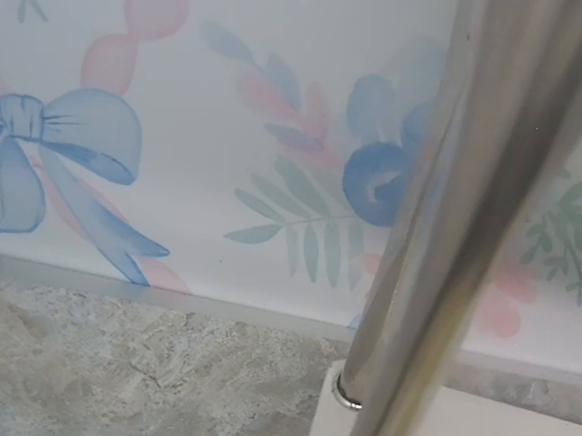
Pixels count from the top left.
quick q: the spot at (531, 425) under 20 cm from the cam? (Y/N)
N
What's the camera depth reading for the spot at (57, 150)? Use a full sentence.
The camera depth at the spot at (57, 150) is 45.4 cm.
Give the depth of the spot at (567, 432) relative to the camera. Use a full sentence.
In this image, the depth of the spot at (567, 432) is roughly 31.3 cm.
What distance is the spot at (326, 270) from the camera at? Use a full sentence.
The spot at (326, 270) is at a depth of 46.3 cm.
